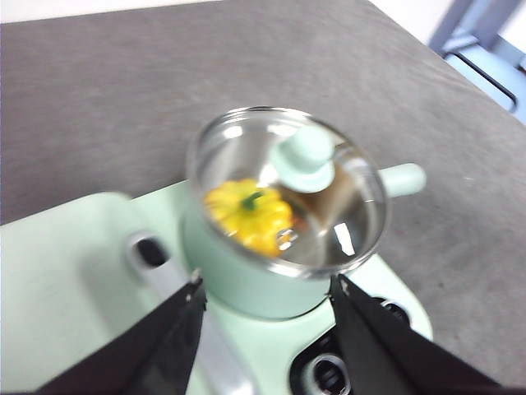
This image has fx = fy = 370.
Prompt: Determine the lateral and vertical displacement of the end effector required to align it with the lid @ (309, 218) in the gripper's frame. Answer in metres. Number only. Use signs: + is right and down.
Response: 0.040, 0.078

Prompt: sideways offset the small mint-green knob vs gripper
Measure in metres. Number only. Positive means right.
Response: 0.022

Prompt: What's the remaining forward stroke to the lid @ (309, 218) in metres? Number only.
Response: 0.227

